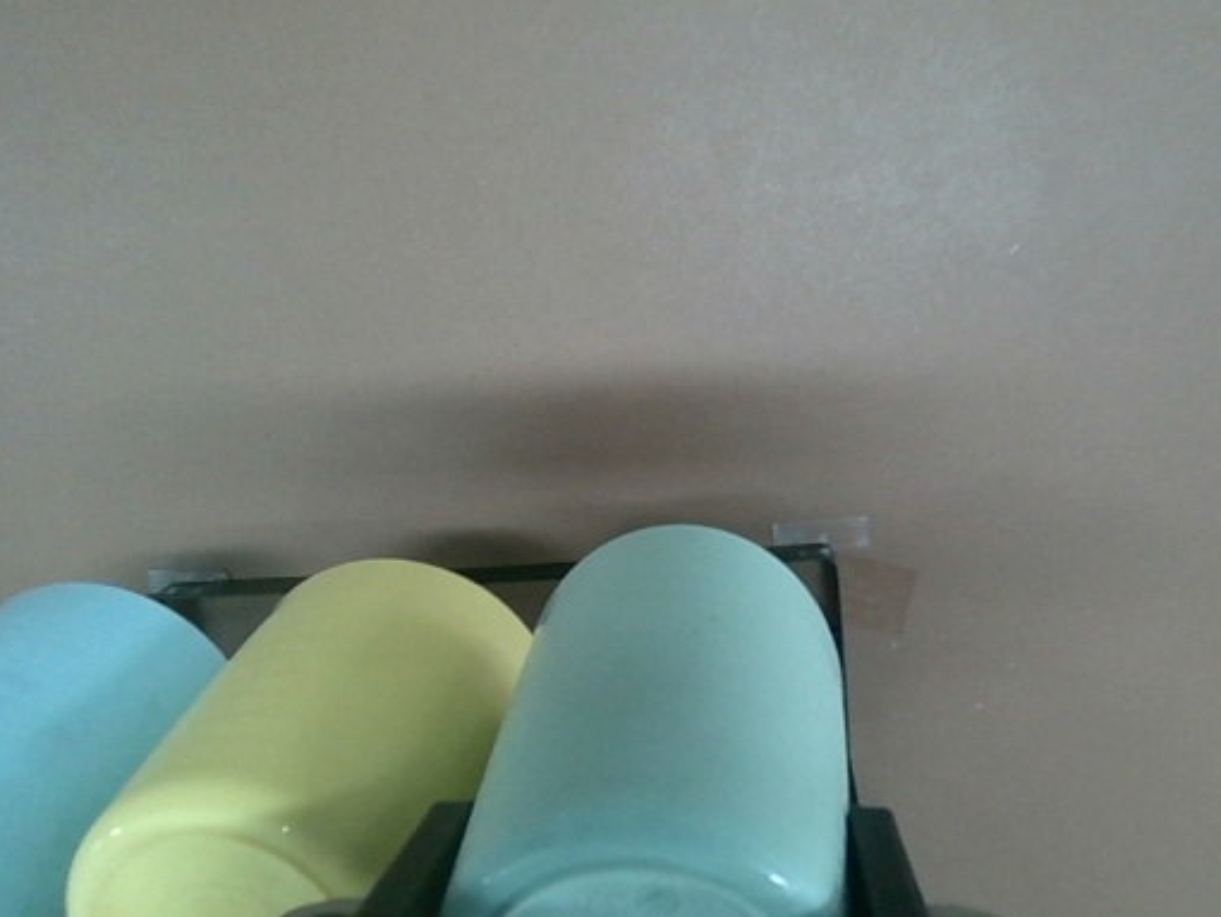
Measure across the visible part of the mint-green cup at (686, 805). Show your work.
Real size ~ 5.7 cm
Edge pixels: (475, 805), (848, 805)
Size in pixels = 848 - 475 = 373 px
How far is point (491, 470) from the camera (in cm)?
29.5
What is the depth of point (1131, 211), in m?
0.273
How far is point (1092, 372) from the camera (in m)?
0.284
